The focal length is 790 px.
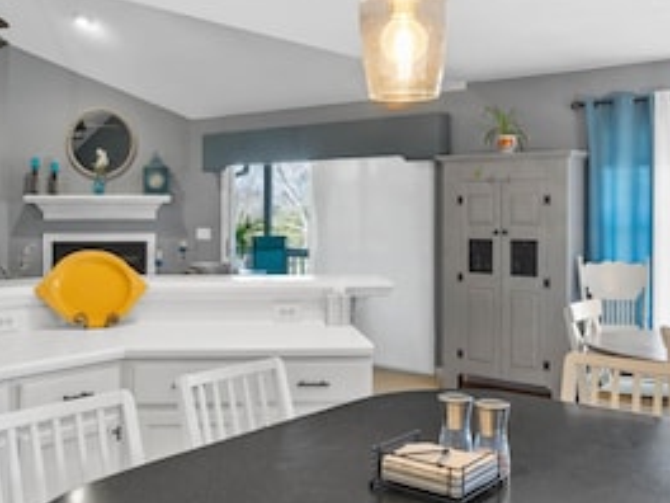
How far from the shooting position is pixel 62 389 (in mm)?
2552

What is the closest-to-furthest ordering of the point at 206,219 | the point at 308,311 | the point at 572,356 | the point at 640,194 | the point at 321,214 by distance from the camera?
1. the point at 572,356
2. the point at 308,311
3. the point at 640,194
4. the point at 321,214
5. the point at 206,219

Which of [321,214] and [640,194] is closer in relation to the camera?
[640,194]

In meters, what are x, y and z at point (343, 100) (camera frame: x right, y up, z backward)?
(0.06, 1.40, -7.24)

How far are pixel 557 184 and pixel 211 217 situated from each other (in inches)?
153

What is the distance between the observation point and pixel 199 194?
8.33 metres

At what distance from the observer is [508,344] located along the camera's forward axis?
5.86 meters

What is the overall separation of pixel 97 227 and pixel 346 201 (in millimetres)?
2721

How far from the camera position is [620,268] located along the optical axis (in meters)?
5.33

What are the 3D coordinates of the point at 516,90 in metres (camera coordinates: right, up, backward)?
(1.38, 1.26, -6.21)

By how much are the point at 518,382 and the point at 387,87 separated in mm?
4659

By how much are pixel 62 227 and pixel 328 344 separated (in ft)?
17.7

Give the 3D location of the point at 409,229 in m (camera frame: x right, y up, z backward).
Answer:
(0.56, 0.18, -6.27)

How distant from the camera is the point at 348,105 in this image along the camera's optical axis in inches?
285

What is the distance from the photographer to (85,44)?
717 centimetres

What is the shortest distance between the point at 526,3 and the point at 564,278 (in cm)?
228

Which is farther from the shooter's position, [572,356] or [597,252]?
[597,252]

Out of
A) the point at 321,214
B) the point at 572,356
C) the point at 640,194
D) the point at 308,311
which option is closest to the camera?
the point at 572,356

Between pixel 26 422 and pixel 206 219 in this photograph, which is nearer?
pixel 26 422

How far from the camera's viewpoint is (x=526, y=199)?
574 cm

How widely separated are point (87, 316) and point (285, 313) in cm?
83

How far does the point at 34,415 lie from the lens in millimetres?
1621

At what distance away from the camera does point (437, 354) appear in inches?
250
